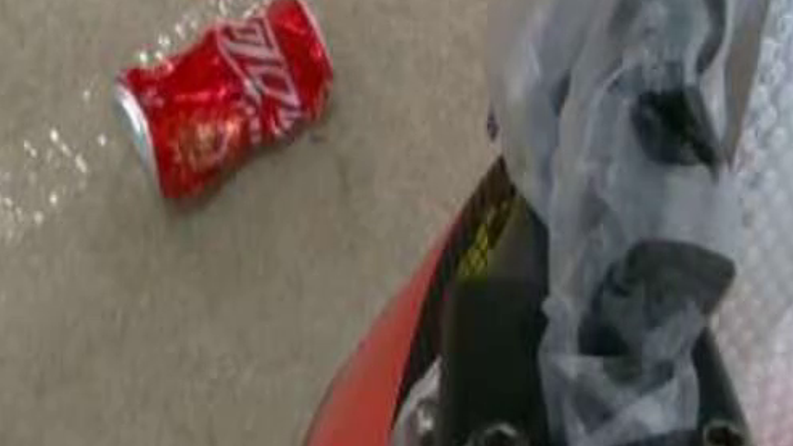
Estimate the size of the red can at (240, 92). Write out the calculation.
Actual size ~ 11.9 cm
Edge pixels: (138, 146), (325, 49)
Size in the image = sqrt((325 - 138)**2 + (146 - 49)**2) = 211 px
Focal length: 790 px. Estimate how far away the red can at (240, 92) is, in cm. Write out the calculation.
Distance from the camera = focal length * actual size / size in the image = 790 * 11.9 / 211 = 44.6 cm
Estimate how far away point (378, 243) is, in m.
0.52
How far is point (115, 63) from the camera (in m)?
0.50
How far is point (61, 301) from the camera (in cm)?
45.1
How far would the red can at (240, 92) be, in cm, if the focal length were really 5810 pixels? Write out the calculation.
Distance from the camera = focal length * actual size / size in the image = 5810 * 11.9 / 211 = 327.7 cm
